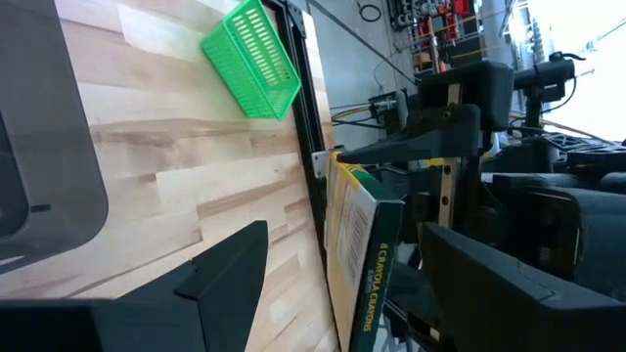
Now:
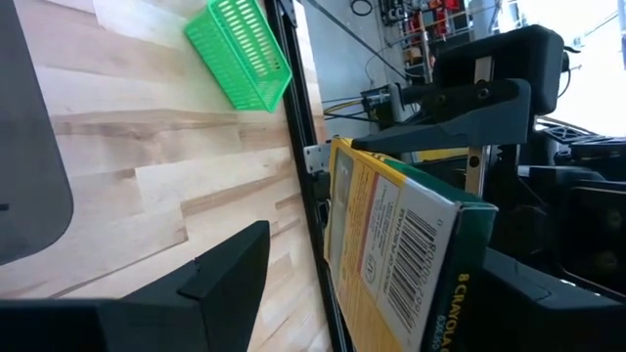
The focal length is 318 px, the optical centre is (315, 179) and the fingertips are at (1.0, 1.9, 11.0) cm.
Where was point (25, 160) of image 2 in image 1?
[67, 166]
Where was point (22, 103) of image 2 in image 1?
[66, 116]
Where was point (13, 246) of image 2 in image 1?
[57, 241]
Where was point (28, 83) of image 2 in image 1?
[72, 98]
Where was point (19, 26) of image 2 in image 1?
[64, 46]
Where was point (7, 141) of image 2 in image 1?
[52, 149]
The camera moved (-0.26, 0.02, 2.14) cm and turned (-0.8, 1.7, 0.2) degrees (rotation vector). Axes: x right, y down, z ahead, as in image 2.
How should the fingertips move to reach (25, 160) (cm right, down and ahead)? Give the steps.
Match in image 1: (67, 166)
Lens distortion: small
Corrected for the turn = (67, 166) rotated by (0.8, -1.7, -0.2) degrees = (51, 162)
Parallax in x = 51 - 25 = 26 px
Pixels from centre = 51 - 315 = -264 px
Depth = (focal length * move right - pixels from centre * move ahead) / parallax = (318 * (-0.26) - (-264) * 2.14) / 26 = (-82.68 - (-564.96)) / 26 = 482.28 / 26 = 18.5 cm
Right of the camera ~ -17.1 cm
Down from the camera ~ -1.1 cm
Offset = (right, down, depth) - fingertips = (-17.1, -1.1, 18.5) - (1.0, 1.9, 11.0) = (-18.1, -3.0, 7.5) cm
If I closed now, would that point be between the fingertips? no
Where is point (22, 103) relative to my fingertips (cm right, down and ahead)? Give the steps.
Match in image 1: (66, 116)
Lens distortion: small
Corrected for the turn = (66, 116) rotated by (0.8, -1.7, -0.2) degrees = (49, 111)
Parallax in x = 49 - 22 = 27 px
Pixels from centre = 49 - 315 = -266 px
Depth = (focal length * move right - pixels from centre * move ahead) / parallax = (318 * (-0.26) - (-266) * 2.14) / 27 = (-82.68 - (-569.24)) / 27 = 486.56 / 27 = 18.0 cm
Right of the camera ~ -16.8 cm
Down from the camera ~ -4.4 cm
Offset = (right, down, depth) - fingertips = (-16.8, -4.4, 18.0) - (1.0, 1.9, 11.0) = (-17.8, -6.3, 7.0) cm
If I closed now, would that point be between the fingertips? no
